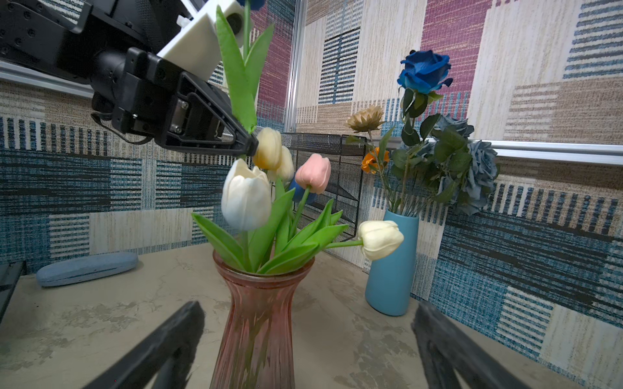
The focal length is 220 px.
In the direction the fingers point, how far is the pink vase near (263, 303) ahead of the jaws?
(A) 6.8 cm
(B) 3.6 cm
A

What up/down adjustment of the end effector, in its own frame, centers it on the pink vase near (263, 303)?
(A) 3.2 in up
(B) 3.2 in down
B

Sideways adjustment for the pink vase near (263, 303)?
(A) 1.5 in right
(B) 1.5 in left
B

